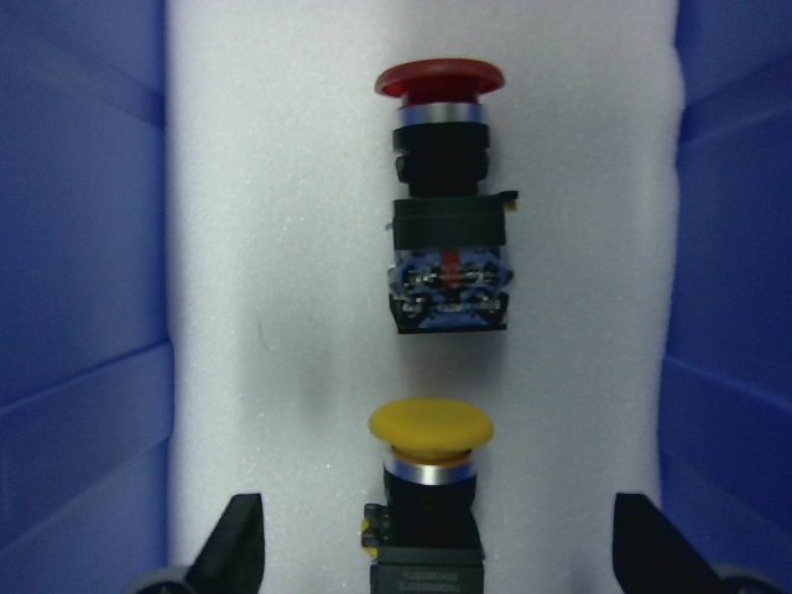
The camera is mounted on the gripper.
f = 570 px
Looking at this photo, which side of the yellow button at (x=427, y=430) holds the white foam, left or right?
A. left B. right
A.
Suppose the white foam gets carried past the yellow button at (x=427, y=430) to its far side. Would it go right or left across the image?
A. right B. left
A.
